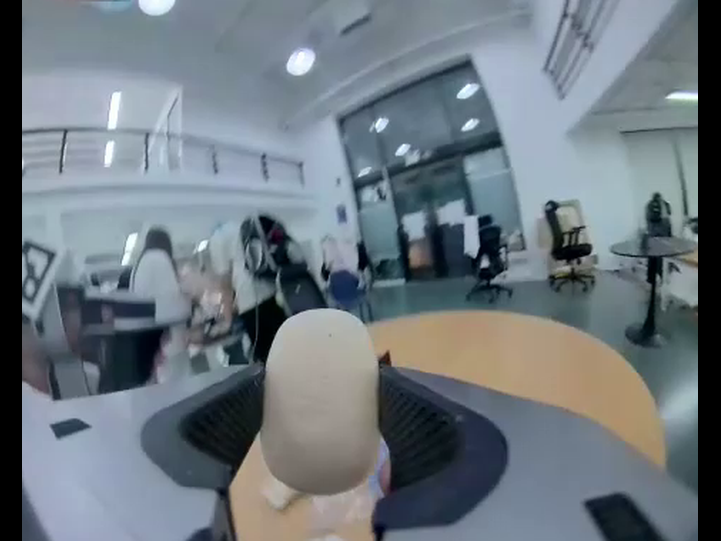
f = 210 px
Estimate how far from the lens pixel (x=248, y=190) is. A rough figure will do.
3.7 meters
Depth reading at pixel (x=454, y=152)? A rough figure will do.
3.8 meters
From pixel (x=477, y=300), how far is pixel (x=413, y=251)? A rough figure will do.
2.0 meters
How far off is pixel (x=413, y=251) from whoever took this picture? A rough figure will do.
4.7 meters
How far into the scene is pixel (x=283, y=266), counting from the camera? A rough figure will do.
1.1 meters
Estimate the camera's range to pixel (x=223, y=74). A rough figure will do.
3.0 meters
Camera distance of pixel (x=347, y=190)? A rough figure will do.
4.8 meters
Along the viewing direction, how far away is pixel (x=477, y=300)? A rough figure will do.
2.9 meters
